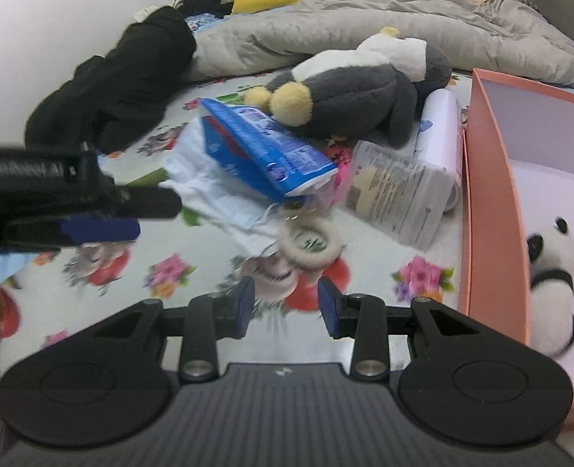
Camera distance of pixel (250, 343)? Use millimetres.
238mm from the camera.
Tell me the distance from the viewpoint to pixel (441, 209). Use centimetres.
About 25.0cm.
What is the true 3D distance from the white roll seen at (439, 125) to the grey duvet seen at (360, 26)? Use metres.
Roughly 0.357m in a straight line.
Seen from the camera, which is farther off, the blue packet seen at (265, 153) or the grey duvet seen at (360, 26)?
The grey duvet is the more distant one.
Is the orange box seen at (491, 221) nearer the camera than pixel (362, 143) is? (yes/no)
yes
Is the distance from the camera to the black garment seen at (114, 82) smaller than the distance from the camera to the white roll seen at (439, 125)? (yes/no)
no
